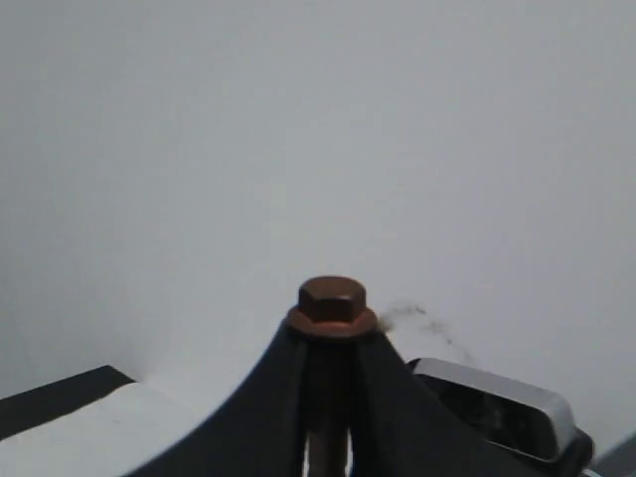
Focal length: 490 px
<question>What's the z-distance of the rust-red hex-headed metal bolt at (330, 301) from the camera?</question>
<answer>10.2 cm</answer>
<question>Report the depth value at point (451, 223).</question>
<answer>44.5 cm</answer>
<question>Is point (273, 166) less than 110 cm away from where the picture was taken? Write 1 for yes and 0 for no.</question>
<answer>1</answer>
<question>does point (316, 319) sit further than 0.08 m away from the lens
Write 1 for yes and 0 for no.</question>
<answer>1</answer>
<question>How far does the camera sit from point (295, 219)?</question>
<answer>51.0 cm</answer>
